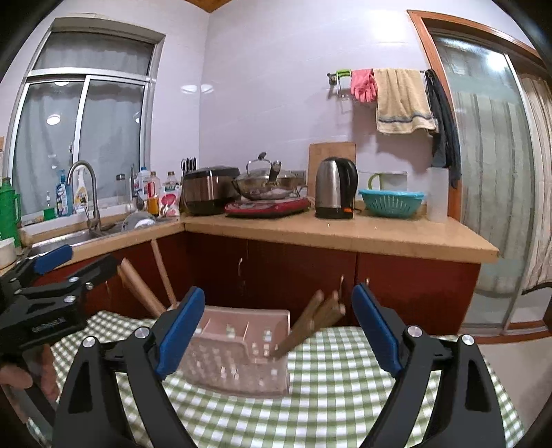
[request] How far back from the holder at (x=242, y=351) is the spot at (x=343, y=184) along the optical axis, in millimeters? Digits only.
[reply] 479
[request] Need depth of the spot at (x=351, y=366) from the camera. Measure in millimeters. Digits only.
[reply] 321
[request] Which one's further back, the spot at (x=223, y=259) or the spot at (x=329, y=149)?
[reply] spot at (x=329, y=149)
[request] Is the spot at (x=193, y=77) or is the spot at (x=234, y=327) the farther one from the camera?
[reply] spot at (x=193, y=77)
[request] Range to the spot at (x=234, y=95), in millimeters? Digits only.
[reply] 1281
